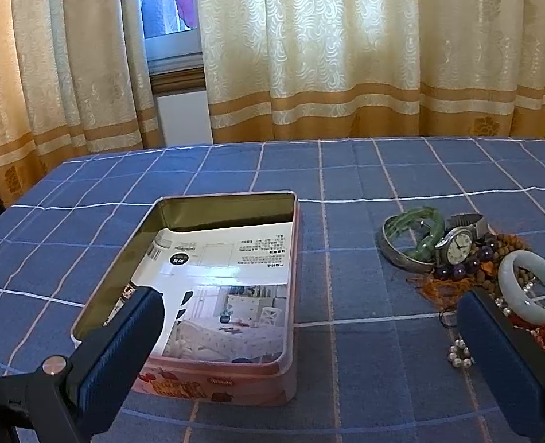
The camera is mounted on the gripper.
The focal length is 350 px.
What's the z-distance of the printed leaflet at (228, 280) from the camera, in millimeters?
Answer: The distance between the lens and the printed leaflet at (228, 280) is 311 mm.
How far into the scene is pixel (474, 435), counting from the camera, in millimeters?
Answer: The range from the camera to pixel (474, 435) is 156 mm.
How far is pixel (111, 399) away from the printed leaflet at (228, 280), in millimeters?
Answer: The segment joining pixel (111, 399) and the printed leaflet at (228, 280) has a length of 239 mm.
dist pixel (474, 435) to pixel (385, 332), in millimeters?
Answer: Measured in 3D, the distance from pixel (474, 435) to pixel (385, 332) is 103 mm.
